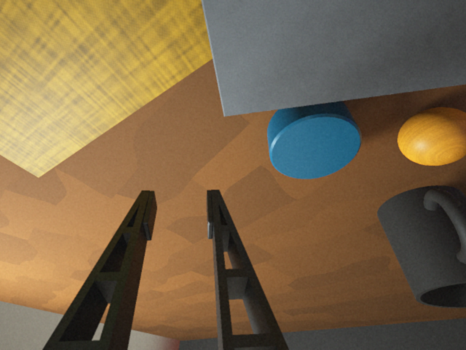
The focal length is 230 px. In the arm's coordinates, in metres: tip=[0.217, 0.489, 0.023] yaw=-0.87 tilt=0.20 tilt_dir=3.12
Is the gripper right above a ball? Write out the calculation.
Ball: at (437, 136)
Going straight down, the gripper lands at: (199, 119)
Offset right in the image: about 0.146 m
Offset up in the image: about 0.022 m (measured in the arm's xy plane; from this camera angle, the point appears below the landing spot)
Image right, in the arm's axes = (cos(yaw), sin(yaw)) = (cos(-0.87), sin(-0.87)) = (0.645, -0.764)
Image up, in the arm's axes = (-sin(yaw), cos(yaw)) = (0.764, 0.645)
Move = offset right * image right + offset up * image up = 0.146 * (0.645, -0.764) + 0.022 * (0.764, 0.645) = (0.111, -0.097) m
Target = tip + move = (0.217, 0.489) + (0.111, -0.097) = (0.328, 0.392) m
Distance to move = sqrt(0.111^2 + (-0.097)^2) = 0.147 m
Lined up (within 0.02 m)? 0.147 >= 0.02, so no
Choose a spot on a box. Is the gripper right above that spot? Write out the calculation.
Box: at (349, 48)
Going straight down, the gripper lands at: (199, 119)
Offset right in the image: about 0.075 m
Offset up in the image: about 0.065 m
Image right, in the arm's axes = (cos(yaw), sin(yaw)) = (cos(-0.87), sin(-0.87)) = (0.645, -0.764)
Image up, in the arm's axes = (-sin(yaw), cos(yaw)) = (0.764, 0.645)
Move = offset right * image right + offset up * image up = 0.075 * (0.645, -0.764) + 0.065 * (0.764, 0.645) = (0.098, -0.015) m
Target = tip + move = (0.217, 0.489) + (0.098, -0.015) = (0.315, 0.474) m
Distance to move = sqrt(0.098^2 + (-0.015)^2) = 0.099 m
Lined up (within 0.02 m)? 0.099 >= 0.02, so no
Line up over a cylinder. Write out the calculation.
Cylinder: at (313, 139)
Going straight down, the gripper lands at: (199, 119)
Offset right in the image: about 0.079 m
Offset up in the image: about 0.010 m (measured in the arm's xy plane; from this camera angle, the point appears below the landing spot)
Image right, in the arm's axes = (cos(yaw), sin(yaw)) = (cos(-0.87), sin(-0.87)) = (0.645, -0.764)
Image up, in the arm's axes = (-sin(yaw), cos(yaw)) = (0.764, 0.645)
Move = offset right * image right + offset up * image up = 0.079 * (0.645, -0.764) + 0.010 * (0.764, 0.645) = (0.059, -0.054) m
Target = tip + move = (0.217, 0.489) + (0.059, -0.054) = (0.276, 0.435) m
Distance to move = sqrt(0.059^2 + (-0.054)^2) = 0.080 m
Already lined up (within 0.02 m)? 0.080 >= 0.02, so no
